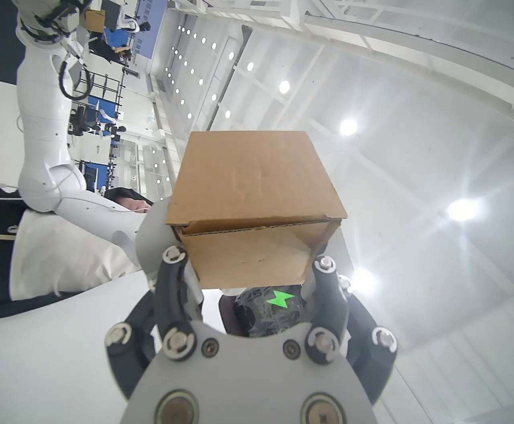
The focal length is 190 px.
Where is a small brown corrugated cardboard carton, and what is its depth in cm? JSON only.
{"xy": [255, 205], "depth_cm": 8.7}
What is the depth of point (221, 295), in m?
0.42
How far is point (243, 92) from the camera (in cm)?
653.4
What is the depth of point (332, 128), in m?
5.09
